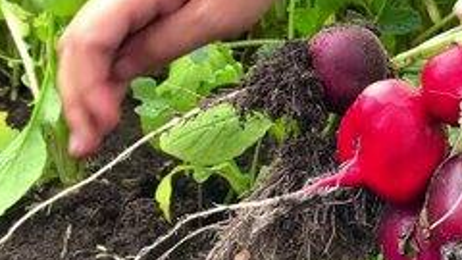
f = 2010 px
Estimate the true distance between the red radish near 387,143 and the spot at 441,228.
about 3.9 cm
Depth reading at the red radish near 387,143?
about 71.1 cm
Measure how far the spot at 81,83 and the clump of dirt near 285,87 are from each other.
about 9.5 cm
